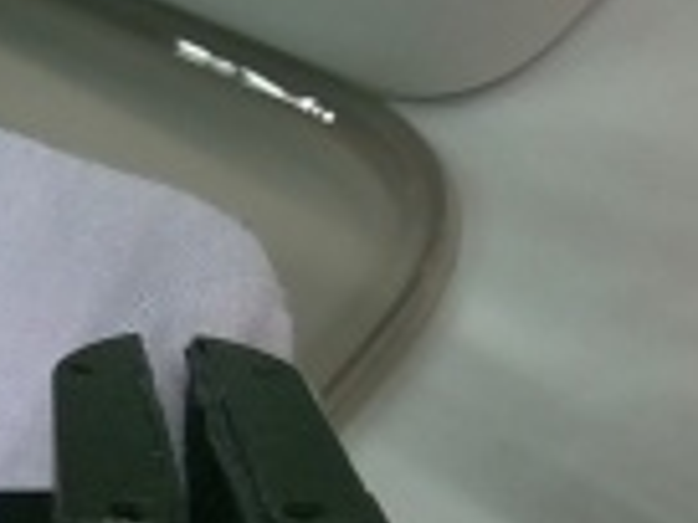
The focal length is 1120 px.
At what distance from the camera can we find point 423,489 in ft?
0.529

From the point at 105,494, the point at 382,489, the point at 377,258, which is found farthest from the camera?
the point at 377,258

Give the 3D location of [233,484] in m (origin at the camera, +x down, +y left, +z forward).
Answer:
(0.016, 0.008, 0.081)

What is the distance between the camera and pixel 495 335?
0.582 feet

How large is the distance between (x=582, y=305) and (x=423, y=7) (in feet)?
0.171

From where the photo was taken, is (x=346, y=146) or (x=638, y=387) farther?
(x=346, y=146)

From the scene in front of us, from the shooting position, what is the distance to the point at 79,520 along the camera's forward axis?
0.074m

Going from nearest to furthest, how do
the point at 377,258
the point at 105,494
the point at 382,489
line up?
the point at 105,494 → the point at 382,489 → the point at 377,258

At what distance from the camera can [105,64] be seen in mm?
214

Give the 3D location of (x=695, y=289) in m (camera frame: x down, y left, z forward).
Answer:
(0.005, -0.049, 0.183)

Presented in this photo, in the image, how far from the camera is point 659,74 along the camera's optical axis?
0.211 metres

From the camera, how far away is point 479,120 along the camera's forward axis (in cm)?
20.5

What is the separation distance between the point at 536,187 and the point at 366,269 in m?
0.033

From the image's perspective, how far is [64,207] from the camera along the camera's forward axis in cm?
15.0

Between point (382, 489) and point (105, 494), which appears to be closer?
point (105, 494)

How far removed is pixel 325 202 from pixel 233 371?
9.3 centimetres

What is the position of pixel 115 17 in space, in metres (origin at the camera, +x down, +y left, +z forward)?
(-0.048, 0.046, 0.219)

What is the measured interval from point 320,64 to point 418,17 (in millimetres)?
22

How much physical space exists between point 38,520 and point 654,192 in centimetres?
13.7

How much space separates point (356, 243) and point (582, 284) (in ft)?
0.112

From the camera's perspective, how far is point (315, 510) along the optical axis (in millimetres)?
77

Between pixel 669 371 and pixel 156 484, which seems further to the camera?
pixel 669 371

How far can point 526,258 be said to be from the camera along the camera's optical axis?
0.612ft
